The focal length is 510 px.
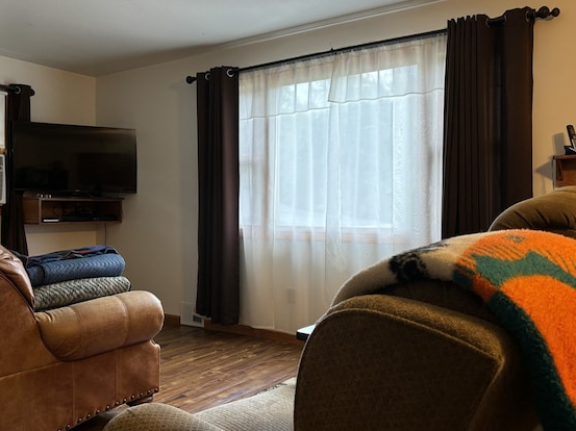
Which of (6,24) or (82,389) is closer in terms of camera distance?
(82,389)

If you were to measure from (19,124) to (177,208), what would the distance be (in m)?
1.56

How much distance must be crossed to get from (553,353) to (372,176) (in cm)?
319

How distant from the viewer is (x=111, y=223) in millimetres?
5226

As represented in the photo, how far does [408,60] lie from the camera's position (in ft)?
11.3

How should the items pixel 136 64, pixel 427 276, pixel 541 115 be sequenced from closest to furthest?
pixel 427 276
pixel 541 115
pixel 136 64

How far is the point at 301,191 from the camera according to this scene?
12.8 feet

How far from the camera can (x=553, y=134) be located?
120 inches

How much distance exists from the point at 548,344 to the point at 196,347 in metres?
3.70

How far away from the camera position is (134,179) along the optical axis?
492 centimetres

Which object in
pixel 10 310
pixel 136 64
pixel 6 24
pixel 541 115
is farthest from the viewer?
pixel 136 64

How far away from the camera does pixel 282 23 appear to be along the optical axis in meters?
3.81

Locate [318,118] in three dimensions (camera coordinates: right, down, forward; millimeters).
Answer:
(228, -737, 3821)

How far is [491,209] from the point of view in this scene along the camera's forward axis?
3.07m

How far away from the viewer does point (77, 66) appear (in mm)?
4948

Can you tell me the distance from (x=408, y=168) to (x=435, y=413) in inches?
122

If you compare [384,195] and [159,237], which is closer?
[384,195]

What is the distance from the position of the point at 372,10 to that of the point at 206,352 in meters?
2.75

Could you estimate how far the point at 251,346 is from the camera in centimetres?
393

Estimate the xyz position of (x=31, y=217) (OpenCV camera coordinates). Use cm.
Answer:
(-232, 1, 454)

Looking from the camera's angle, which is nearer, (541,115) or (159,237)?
(541,115)

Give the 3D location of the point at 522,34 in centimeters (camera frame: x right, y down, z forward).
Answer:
(138, -106, 298)

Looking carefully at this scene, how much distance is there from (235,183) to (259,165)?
26 cm
